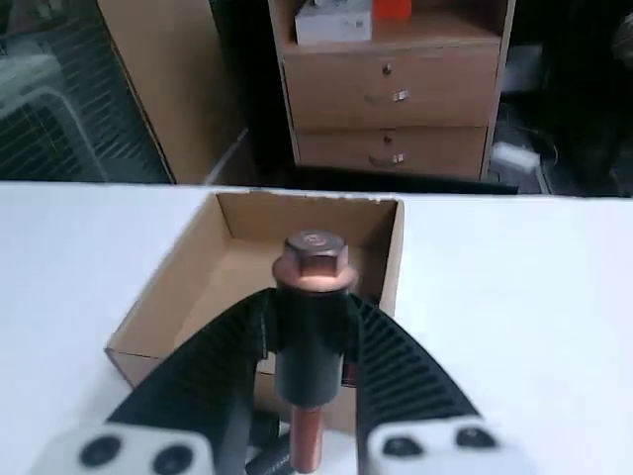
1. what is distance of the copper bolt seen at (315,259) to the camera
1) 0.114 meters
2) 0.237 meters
1
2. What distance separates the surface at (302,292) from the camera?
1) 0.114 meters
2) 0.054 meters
1
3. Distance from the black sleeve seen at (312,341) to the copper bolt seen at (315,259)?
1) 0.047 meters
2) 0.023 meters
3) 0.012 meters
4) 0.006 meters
2
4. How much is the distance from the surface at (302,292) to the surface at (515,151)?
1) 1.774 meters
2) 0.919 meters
1
